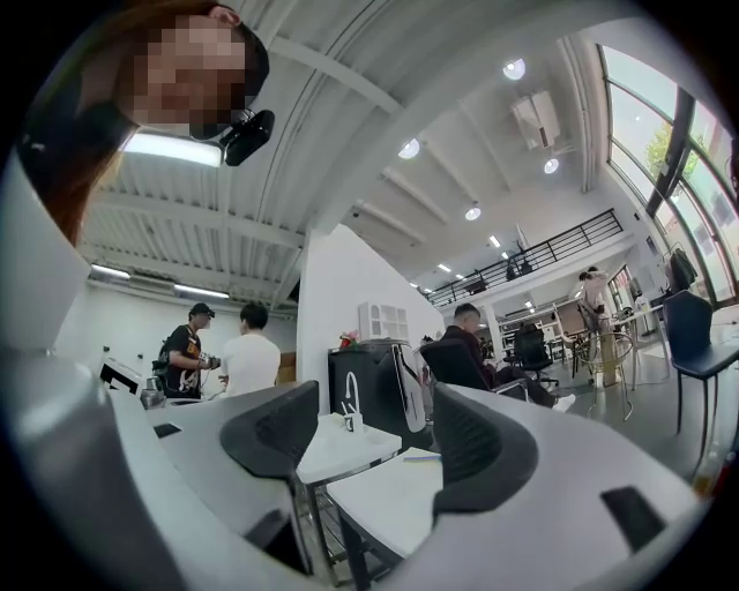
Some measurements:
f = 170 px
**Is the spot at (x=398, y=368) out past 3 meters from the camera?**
no

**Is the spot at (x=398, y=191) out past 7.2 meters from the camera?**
no

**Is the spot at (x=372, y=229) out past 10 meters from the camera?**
no

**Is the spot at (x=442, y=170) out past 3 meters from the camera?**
yes

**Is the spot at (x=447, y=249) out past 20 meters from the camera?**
no

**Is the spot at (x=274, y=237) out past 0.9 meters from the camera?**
yes

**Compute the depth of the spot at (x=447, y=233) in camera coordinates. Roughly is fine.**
About 6.9 meters.

